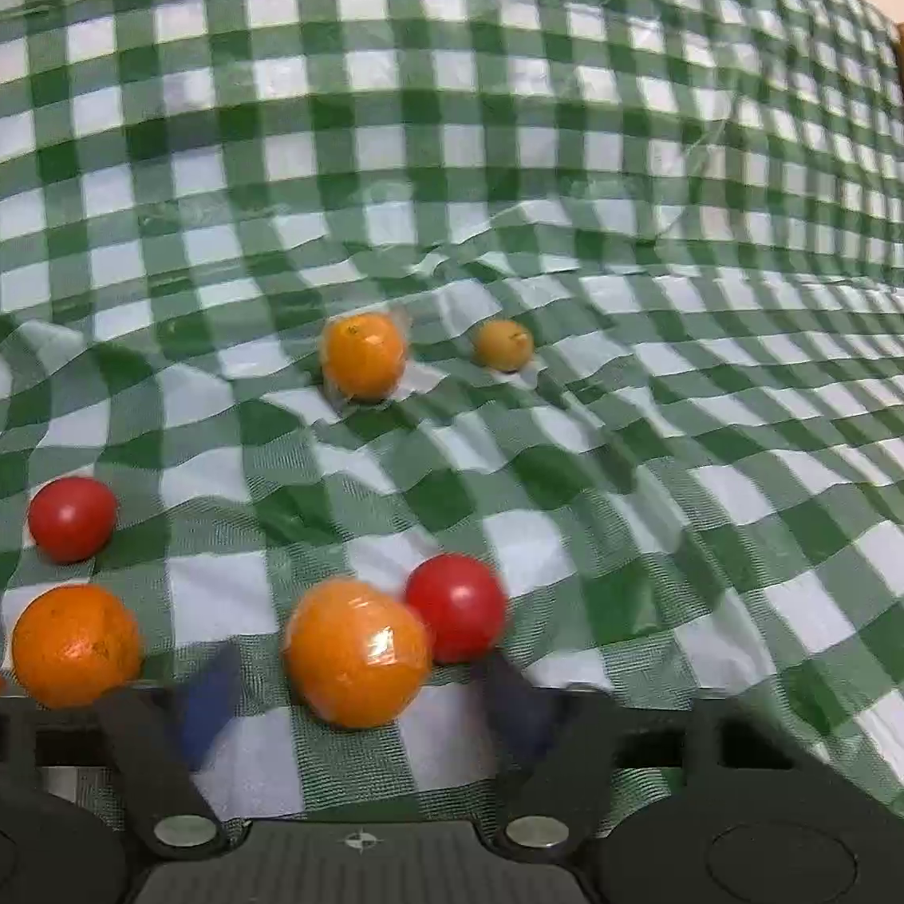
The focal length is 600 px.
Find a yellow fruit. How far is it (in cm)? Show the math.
Location: (503, 345)
Edges: (477, 334), (531, 356)
Size in pixels = √((531 − 477)² + (356 − 334)²) = 58 px
Real size ≈ 2.8 cm
Distance from the camera = focal length × real size / size in pixels = 600 × 2.8 / 58 = 29.0 cm
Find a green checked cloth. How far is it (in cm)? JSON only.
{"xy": [37, 233], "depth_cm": 31.1}
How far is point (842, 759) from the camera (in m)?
0.121
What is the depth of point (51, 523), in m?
0.181
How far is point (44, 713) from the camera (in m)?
0.079
